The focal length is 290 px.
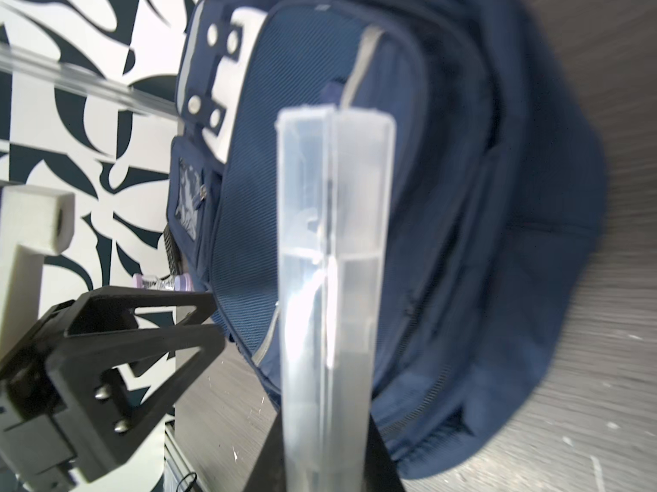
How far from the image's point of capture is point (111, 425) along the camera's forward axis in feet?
0.462

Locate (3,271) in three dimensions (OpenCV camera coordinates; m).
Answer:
(-0.151, 0.011, 0.132)

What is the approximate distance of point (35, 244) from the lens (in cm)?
13.6

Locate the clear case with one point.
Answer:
[333,268]

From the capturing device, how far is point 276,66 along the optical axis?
195 mm

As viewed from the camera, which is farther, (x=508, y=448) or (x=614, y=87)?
(x=508, y=448)

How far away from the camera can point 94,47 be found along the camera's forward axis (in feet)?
1.789

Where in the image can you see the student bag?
(442,215)

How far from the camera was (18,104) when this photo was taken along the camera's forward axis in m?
0.559

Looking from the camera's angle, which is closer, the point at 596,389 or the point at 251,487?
the point at 251,487

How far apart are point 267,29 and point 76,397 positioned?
0.734 feet

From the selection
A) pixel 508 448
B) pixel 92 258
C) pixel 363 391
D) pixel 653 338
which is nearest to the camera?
pixel 363 391

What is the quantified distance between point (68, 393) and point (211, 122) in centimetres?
23.5

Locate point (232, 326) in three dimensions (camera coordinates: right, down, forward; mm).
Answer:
(-86, 67, 255)

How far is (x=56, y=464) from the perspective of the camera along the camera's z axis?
131mm

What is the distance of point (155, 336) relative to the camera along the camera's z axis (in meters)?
0.149

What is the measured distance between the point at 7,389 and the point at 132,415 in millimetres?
54

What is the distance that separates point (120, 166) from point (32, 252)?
65.4 centimetres

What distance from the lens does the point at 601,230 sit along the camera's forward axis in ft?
0.468
